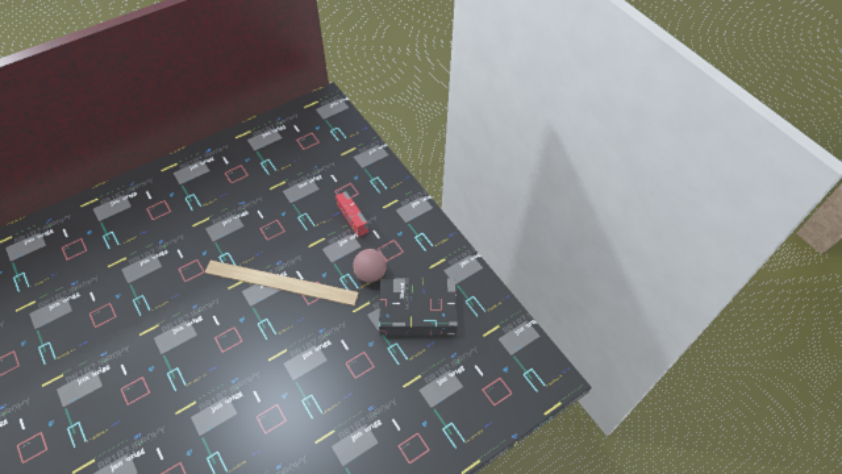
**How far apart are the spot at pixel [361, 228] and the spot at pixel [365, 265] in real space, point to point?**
3.9 inches.

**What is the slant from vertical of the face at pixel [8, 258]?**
90°.

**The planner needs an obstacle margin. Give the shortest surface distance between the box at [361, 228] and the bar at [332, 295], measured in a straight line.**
4.4 inches.

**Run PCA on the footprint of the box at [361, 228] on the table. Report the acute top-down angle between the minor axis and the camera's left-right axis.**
32°.

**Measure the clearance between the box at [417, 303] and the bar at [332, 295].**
1.5 inches.

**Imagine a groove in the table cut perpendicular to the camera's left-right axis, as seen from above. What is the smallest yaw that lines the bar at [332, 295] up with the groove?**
78°.

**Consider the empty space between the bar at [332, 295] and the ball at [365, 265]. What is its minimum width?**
0.8 inches.

